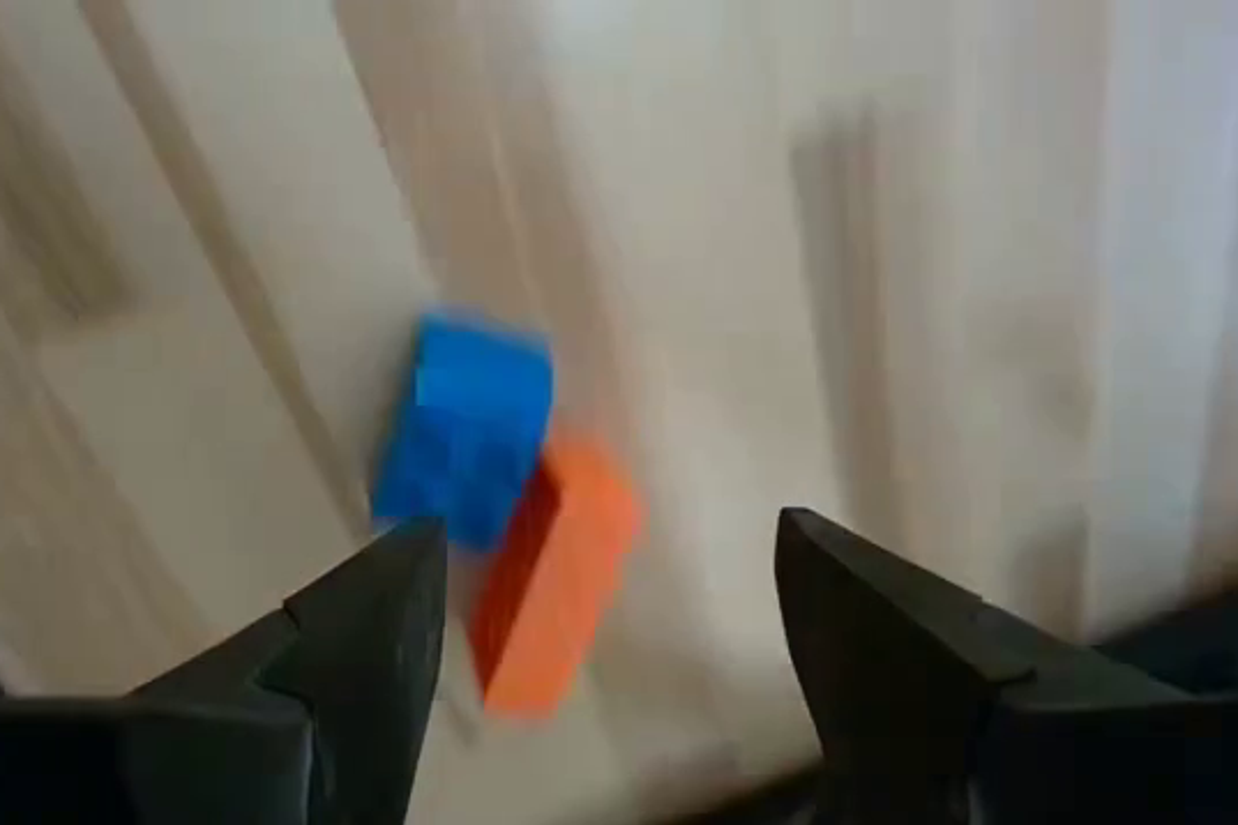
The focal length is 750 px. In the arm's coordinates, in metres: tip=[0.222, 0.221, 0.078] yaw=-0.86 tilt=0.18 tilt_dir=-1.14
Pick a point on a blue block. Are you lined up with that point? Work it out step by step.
Blue block: at (464, 427)
Where the gripper would land: (532, 384)
Error right in the image: about -0.016 m
Error up in the image: about -0.008 m
Image right, in the arm's axes = (cos(yaw), sin(yaw)) = (cos(-0.86), sin(-0.86)) = (0.652, -0.758)
Image up, in the arm's axes = (-sin(yaw), cos(yaw)) = (0.758, 0.652)
Move = error right * image right + error up * image up = -0.016 * (0.652, -0.758) + (-0.008) * (0.758, 0.652) = (-0.016, 0.007) m
Goal = tip + move = (0.222, 0.221) + (-0.016, 0.007) = (0.206, 0.228) m
Distance to move = sqrt((-0.016)^2 + 0.007^2) = 0.017 m
Lined up (within 0.02 m)? 0.017 < 0.02, so yes
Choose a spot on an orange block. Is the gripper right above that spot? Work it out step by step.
Orange block: at (556, 574)
Where the gripper would land: (532, 384)
Error right in the image: about 0.004 m
Error up in the image: about -0.042 m
Image right, in the arm's axes = (cos(yaw), sin(yaw)) = (cos(-0.86), sin(-0.86)) = (0.652, -0.758)
Image up, in the arm's axes = (-sin(yaw), cos(yaw)) = (0.758, 0.652)
Move = error right * image right + error up * image up = 0.004 * (0.652, -0.758) + (-0.042) * (0.758, 0.652) = (-0.029, -0.030) m
Goal = tip + move = (0.222, 0.221) + (-0.029, -0.030) = (0.193, 0.191) m
Distance to move = sqrt((-0.029)^2 + (-0.030)^2) = 0.042 m
Lined up (within 0.02 m)? 0.042 >= 0.02, so no
